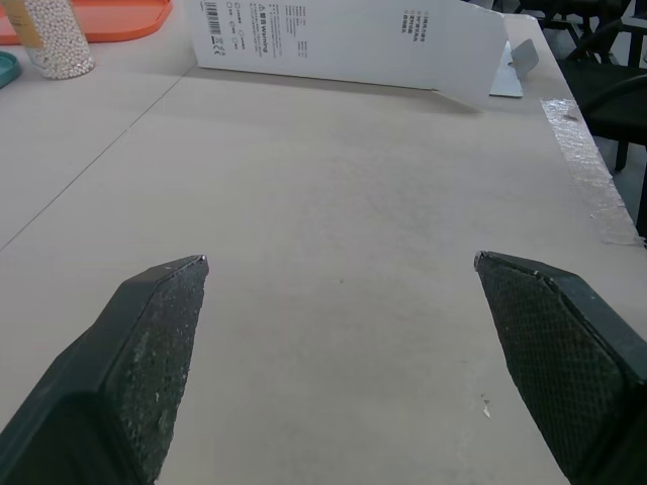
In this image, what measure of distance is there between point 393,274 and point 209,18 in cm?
30.8

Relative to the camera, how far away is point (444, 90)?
37.8 cm

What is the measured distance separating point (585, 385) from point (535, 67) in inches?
18.34

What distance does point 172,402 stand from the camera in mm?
75

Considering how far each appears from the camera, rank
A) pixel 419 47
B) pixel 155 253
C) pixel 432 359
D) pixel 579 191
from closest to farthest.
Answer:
pixel 432 359 → pixel 155 253 → pixel 579 191 → pixel 419 47

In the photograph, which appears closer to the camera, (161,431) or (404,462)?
(161,431)

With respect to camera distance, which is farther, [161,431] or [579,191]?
[579,191]

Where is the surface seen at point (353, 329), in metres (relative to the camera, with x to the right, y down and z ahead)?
(0.014, 0.044, 0.197)

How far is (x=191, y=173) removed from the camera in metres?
0.289

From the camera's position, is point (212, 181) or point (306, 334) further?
point (212, 181)

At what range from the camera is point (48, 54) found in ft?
1.220

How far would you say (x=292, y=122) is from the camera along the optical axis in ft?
1.120

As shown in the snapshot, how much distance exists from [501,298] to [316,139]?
0.837 feet

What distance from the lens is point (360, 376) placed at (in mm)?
179

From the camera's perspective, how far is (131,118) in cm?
34.3

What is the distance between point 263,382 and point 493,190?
0.666ft

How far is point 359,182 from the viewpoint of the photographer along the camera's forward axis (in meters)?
0.282

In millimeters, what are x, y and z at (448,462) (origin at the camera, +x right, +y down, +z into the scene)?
(48, 86, 153)

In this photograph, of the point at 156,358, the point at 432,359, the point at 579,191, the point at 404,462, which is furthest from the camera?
the point at 579,191

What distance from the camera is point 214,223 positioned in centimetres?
25.0

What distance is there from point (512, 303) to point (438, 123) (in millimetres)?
289

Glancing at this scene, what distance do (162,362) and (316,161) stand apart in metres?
0.245

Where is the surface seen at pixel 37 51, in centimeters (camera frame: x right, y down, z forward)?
(-27.0, -17.7, 36.8)
